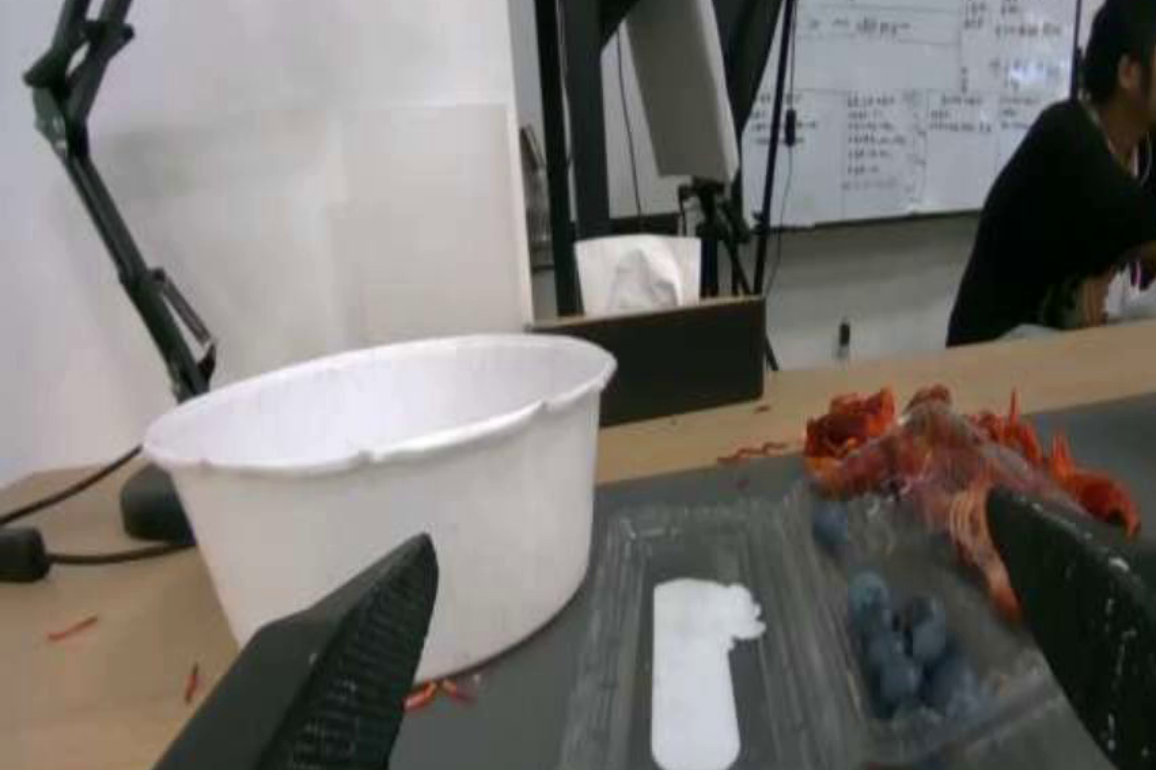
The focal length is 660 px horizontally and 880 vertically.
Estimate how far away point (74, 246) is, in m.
0.596
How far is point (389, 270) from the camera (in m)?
0.638
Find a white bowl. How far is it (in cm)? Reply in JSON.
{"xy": [394, 456], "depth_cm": 25.1}
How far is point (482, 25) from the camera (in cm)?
63.9
